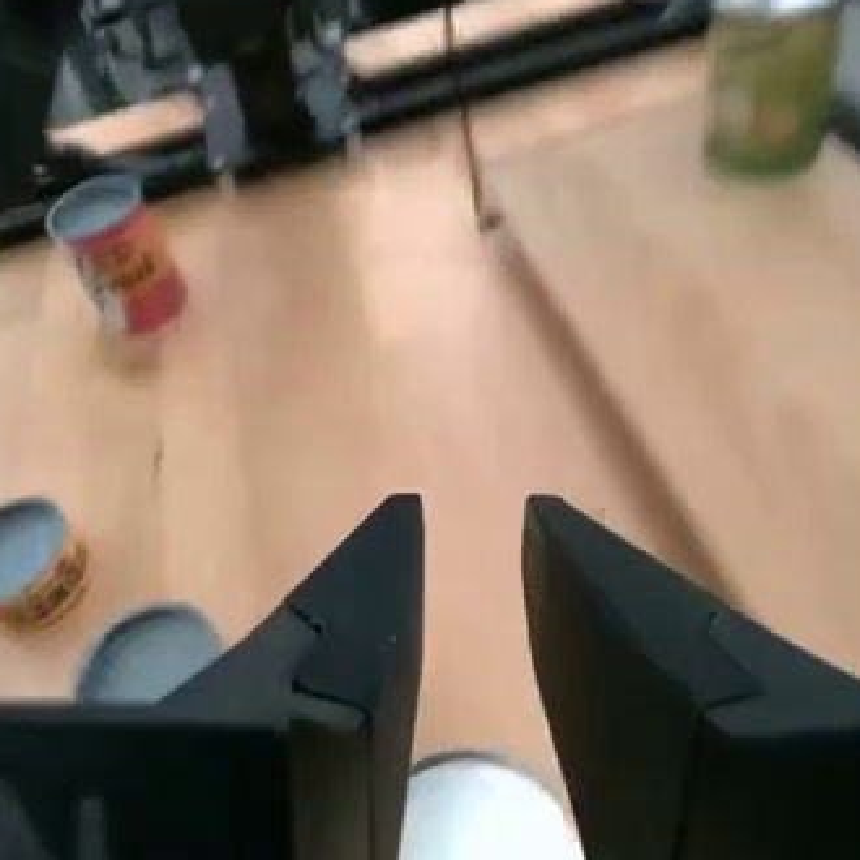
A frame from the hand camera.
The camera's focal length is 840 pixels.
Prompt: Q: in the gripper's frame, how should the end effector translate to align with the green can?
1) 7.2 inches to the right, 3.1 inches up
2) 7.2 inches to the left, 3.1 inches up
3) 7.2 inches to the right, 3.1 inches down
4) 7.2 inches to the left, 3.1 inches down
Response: 1

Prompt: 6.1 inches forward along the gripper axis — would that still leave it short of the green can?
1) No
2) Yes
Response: 2

